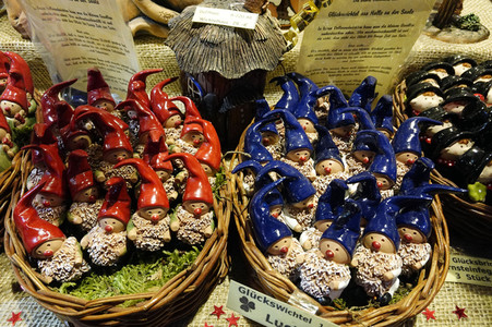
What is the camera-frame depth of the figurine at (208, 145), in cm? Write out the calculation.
Opposite edges: (205, 120), (209, 176)
Real span across the view ≈ 5.9 cm
Span in the image = sqrt((209 - 205)^2 + (176 - 120)^2) = 56 px
Focal length ≈ 330 px
Distance from the camera = focal length * real span / span in the image = 330 * 5.9 / 56 = 34.8 cm
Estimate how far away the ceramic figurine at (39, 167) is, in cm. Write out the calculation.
Opposite edges: (39, 122), (33, 186)
Real span across the view ≈ 6.8 cm
Span in the image = sqrt((39 - 33)^2 + (186 - 122)^2) = 64 px
Distance from the camera = focal length * real span / span in the image = 330 * 6.8 / 64 = 35.1 cm
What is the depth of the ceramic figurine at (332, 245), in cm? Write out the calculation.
Opposite edges: (361, 210), (301, 290)
Real span across the view ≈ 8.0 cm
Span in the image = sqrt((361 - 301)^2 + (290 - 210)^2) = 100 px
Distance from the camera = focal length * real span / span in the image = 330 * 8.0 / 100 = 26.4 cm
